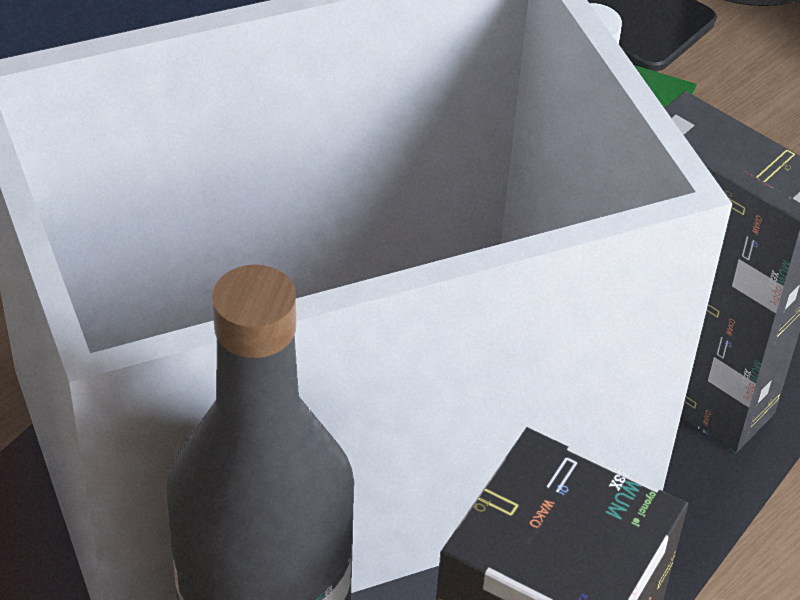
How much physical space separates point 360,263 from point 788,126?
0.314m

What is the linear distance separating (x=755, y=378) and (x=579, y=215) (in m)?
0.124

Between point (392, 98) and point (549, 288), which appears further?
point (392, 98)

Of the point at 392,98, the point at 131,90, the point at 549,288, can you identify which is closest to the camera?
the point at 549,288

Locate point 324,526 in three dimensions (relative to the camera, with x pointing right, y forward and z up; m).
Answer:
(-0.030, 0.724, -0.089)

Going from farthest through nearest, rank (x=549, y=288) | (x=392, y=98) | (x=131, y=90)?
(x=392, y=98), (x=131, y=90), (x=549, y=288)

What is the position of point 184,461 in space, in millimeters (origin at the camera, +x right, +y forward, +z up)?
(-85, 726, -64)

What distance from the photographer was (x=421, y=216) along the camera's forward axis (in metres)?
1.035

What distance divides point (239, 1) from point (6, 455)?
1357 millimetres

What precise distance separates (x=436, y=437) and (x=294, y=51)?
206mm

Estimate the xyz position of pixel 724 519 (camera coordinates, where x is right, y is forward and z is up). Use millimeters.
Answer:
(171, 968, -116)

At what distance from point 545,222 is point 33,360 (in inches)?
11.52

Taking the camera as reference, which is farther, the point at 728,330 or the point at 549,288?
the point at 728,330

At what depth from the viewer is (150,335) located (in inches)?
40.20

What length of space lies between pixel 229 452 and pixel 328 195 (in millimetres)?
316

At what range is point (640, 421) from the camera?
3.002 feet

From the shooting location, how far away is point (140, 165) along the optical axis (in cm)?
92.5

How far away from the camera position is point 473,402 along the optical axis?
2.783ft

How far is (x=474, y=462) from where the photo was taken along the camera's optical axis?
2.904 ft

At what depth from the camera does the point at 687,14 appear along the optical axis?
4.046 ft

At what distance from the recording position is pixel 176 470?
0.733m

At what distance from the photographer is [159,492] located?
31.77 inches
